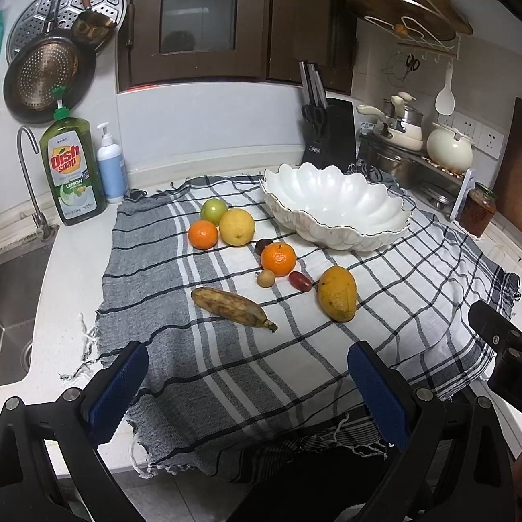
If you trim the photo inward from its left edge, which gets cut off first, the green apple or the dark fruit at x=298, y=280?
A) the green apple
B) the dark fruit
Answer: A
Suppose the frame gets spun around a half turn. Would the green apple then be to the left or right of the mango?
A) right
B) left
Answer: A
